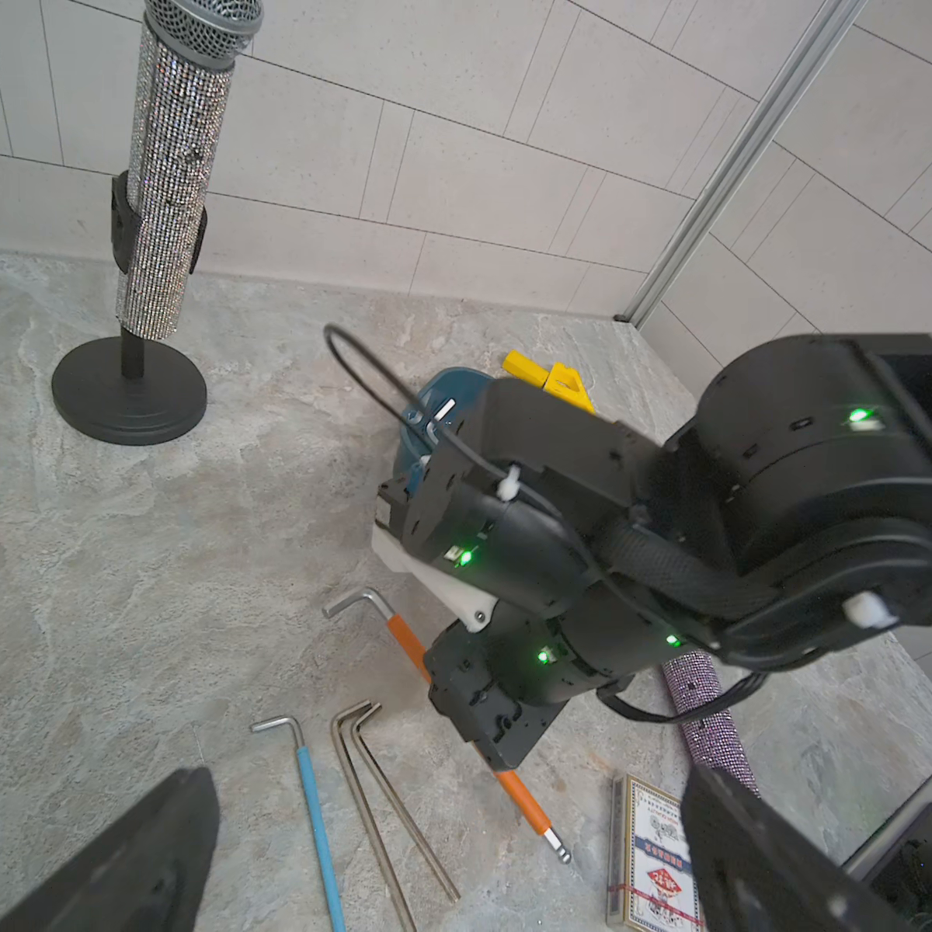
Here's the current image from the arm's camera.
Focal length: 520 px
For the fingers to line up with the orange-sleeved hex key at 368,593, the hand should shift 0.06 metres to the left.
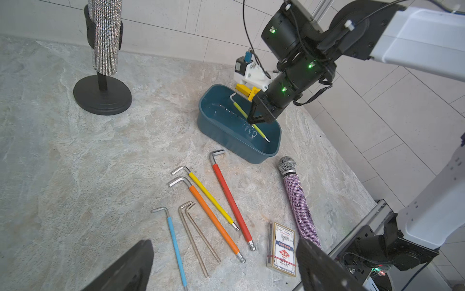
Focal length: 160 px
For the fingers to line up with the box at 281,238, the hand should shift 0.12 metres to the right.
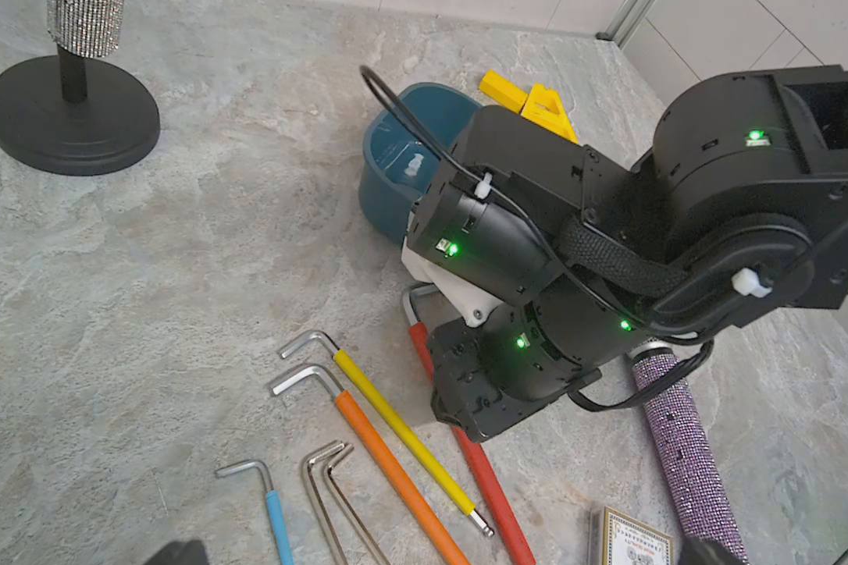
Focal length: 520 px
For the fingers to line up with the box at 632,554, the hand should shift 0.13 metres to the right.
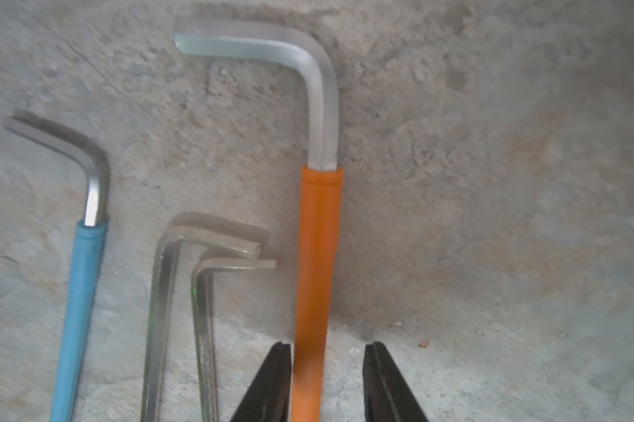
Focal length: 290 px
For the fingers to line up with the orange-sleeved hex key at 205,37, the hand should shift 0.03 metres to the left.
